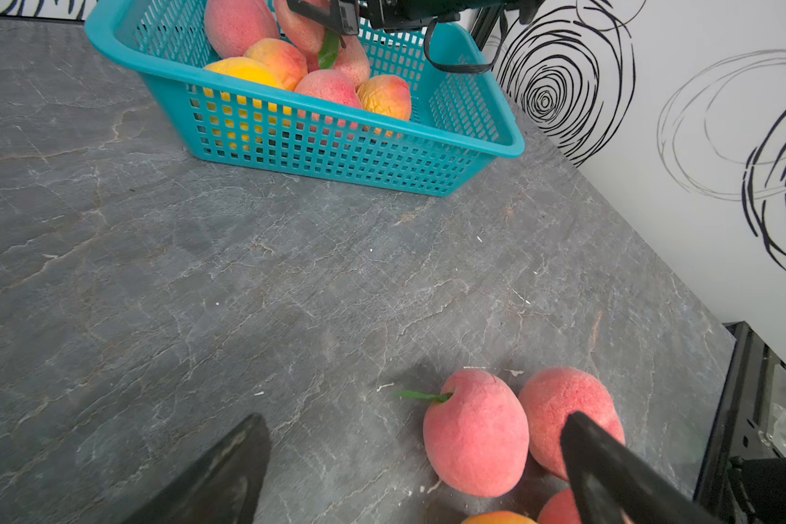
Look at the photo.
To grasp the fruit near (476, 438), the gripper must open about 6.9 cm.
Looking through the camera, the pink-red toy peach near (237, 19) is about 32.4 cm away.
The 3D distance between the fruit near (476, 438) and the turquoise basket near (247, 124) comes to 28.5 cm.
